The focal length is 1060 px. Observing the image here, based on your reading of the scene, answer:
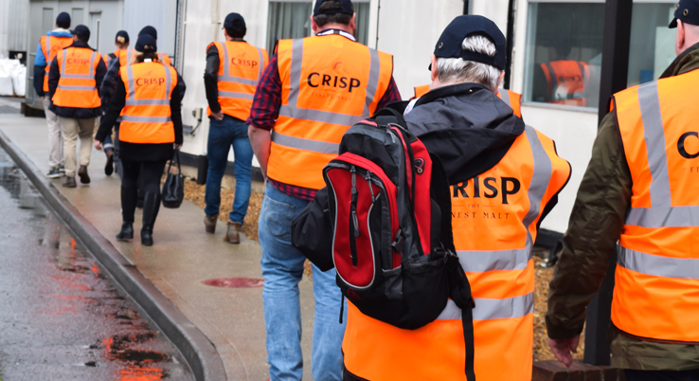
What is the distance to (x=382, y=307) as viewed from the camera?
293cm

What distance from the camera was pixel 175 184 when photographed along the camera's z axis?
9.57 m

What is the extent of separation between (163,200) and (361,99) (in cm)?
449

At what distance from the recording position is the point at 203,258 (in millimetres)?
9193

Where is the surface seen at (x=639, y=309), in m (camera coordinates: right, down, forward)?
(0.88, 0.36, 3.27)

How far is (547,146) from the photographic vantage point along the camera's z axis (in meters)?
3.25

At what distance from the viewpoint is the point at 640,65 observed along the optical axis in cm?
960

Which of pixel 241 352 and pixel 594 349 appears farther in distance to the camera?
pixel 241 352

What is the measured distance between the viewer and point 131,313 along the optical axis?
7.64m

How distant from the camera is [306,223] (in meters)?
3.19

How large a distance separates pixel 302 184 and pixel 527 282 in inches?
88.4

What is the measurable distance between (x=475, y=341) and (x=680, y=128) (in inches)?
35.3

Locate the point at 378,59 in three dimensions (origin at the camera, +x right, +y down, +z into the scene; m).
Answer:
(0.15, -0.67, 5.41)

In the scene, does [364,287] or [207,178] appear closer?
[364,287]

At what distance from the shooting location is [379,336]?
3.06 meters

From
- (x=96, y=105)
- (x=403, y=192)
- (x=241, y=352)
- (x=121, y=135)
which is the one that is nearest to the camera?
(x=403, y=192)

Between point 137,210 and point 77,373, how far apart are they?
18.7 feet

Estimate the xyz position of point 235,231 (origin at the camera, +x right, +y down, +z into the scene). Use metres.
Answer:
(-1.07, 0.39, 9.93)

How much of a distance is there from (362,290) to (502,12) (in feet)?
26.4

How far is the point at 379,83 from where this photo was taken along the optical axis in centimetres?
543

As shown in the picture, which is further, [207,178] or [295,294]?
[207,178]

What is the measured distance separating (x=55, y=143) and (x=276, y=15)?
3.43m

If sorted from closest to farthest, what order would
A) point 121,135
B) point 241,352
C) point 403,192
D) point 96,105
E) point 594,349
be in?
1. point 403,192
2. point 594,349
3. point 241,352
4. point 121,135
5. point 96,105
